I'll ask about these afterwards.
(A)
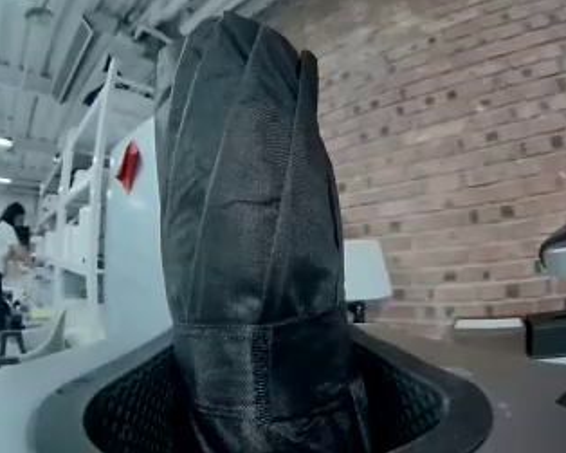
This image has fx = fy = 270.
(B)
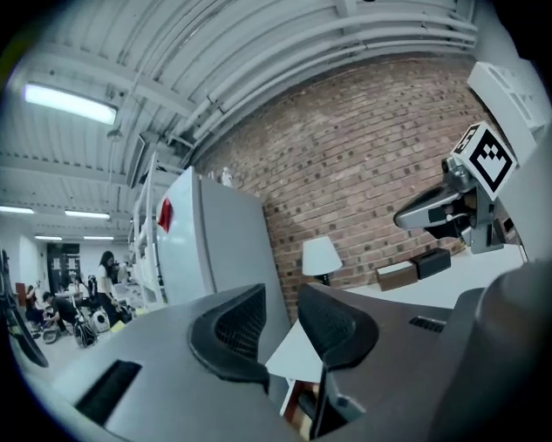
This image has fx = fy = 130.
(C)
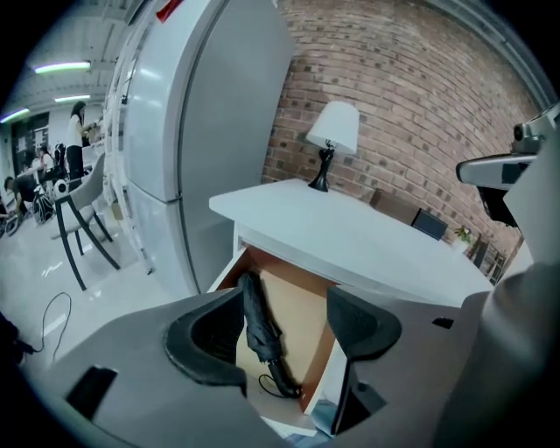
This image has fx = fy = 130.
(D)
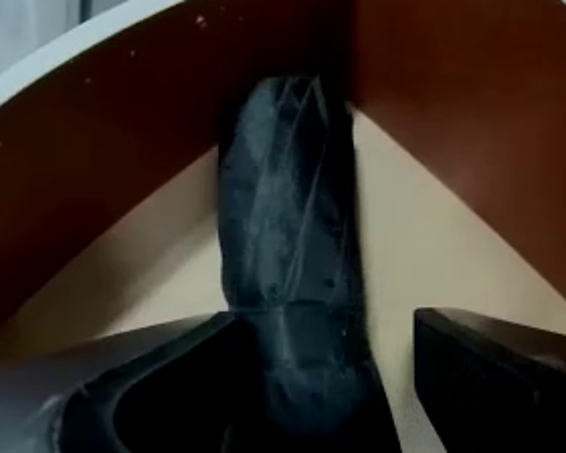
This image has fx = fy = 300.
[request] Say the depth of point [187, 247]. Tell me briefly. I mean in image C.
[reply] About 15.9in.
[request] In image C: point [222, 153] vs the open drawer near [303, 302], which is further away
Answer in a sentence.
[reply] That would be point [222, 153].
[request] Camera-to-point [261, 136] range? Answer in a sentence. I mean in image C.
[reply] Its depth is about 22.0in.
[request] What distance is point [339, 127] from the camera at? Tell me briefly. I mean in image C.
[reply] Maybe 15.5in.
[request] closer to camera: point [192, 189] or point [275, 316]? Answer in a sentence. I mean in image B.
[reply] Point [192, 189] is closer to the camera.
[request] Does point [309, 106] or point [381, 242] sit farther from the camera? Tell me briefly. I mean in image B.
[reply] Point [309, 106], I'd say.
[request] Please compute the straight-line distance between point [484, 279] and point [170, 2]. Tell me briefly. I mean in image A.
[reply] About 77.6in.
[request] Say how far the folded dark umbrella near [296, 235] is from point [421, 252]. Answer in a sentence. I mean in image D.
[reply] It comes to 4.0in.
